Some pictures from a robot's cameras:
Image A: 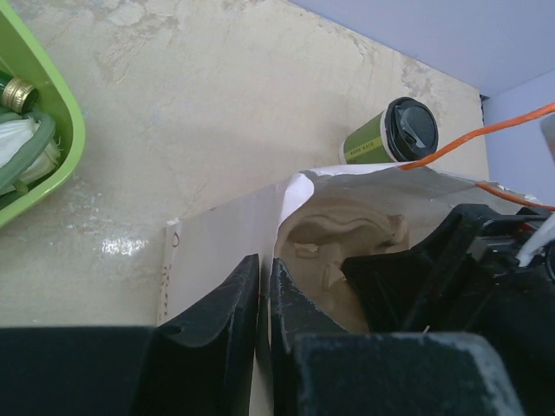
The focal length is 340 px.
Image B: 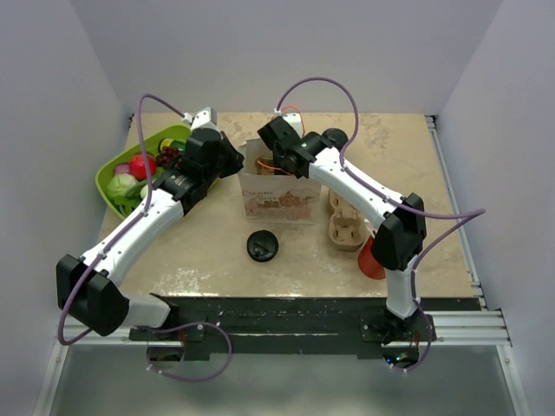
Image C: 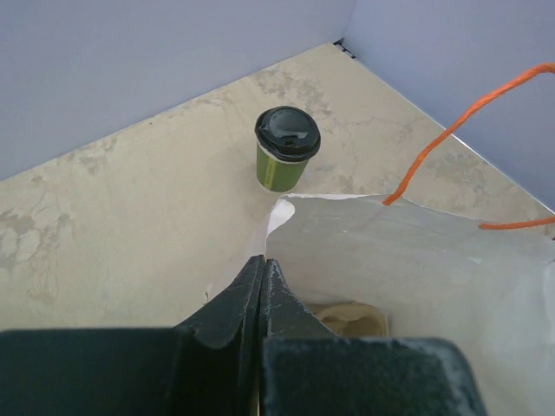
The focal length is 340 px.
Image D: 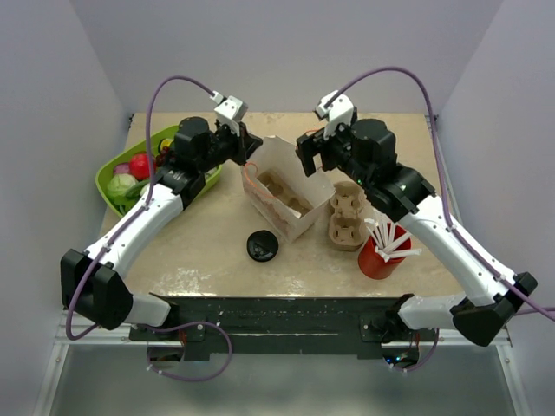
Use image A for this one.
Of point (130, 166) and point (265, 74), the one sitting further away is point (265, 74).
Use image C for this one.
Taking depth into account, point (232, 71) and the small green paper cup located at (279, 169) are 0.290 metres apart.
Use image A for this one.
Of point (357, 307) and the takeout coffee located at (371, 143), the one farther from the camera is the takeout coffee located at (371, 143).
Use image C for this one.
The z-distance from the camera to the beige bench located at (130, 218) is 0.472 metres.
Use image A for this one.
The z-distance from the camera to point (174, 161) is 0.383 metres.
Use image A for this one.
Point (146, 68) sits 0.385 metres from the camera.
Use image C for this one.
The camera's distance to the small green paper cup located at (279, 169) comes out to 0.461 metres.
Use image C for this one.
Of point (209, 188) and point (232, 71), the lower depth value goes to point (209, 188).
